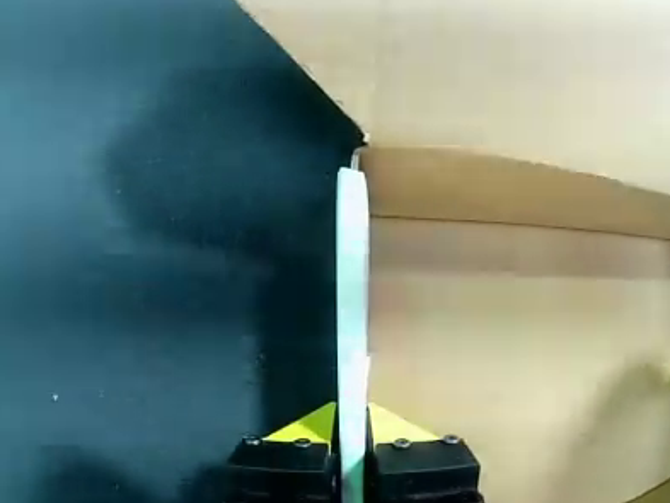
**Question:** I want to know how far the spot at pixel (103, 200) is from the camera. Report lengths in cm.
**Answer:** about 11.5 cm

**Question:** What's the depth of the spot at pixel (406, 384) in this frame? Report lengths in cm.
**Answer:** about 10.9 cm

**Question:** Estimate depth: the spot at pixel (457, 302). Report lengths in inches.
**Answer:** about 4.5 in

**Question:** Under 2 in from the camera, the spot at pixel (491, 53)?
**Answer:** no

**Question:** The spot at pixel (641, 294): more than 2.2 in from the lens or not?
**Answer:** yes

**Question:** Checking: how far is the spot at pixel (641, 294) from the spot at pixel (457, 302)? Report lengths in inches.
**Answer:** about 3.7 in

